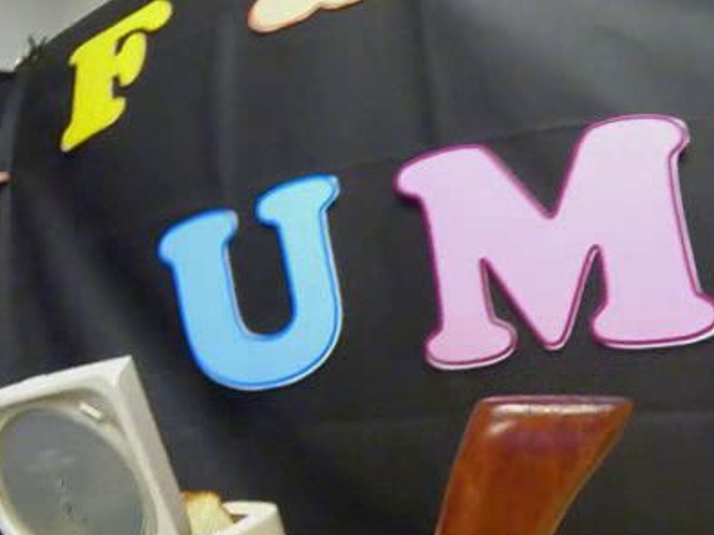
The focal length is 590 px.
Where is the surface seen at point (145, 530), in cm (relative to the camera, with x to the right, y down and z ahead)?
(-21.3, 25.8, 47.0)

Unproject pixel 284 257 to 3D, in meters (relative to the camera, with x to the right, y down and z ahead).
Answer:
(-0.104, -0.020, 0.839)

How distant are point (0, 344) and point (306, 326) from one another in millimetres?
731

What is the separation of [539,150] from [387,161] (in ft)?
0.661

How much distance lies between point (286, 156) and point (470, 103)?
28.0 centimetres

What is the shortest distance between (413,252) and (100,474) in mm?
474

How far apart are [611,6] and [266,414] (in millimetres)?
826

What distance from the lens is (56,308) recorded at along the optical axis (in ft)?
3.322

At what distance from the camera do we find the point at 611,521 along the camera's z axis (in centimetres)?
58.2

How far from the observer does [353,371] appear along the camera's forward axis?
77.3 centimetres

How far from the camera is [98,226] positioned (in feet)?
3.352

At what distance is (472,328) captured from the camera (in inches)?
27.60

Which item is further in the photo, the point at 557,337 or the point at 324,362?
the point at 324,362

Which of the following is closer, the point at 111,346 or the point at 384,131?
the point at 384,131

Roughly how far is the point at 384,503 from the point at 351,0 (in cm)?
87.6

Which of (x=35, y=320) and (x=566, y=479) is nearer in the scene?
(x=566, y=479)

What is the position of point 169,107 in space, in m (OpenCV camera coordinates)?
(-0.348, -0.349, 0.989)

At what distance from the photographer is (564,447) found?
8.7 centimetres

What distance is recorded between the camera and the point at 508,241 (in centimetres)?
69.1

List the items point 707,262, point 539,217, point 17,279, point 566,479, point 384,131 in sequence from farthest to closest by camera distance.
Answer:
1. point 17,279
2. point 384,131
3. point 539,217
4. point 707,262
5. point 566,479

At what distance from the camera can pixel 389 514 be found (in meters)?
0.730

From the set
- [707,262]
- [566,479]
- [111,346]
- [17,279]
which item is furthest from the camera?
[17,279]

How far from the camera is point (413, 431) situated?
0.725 m
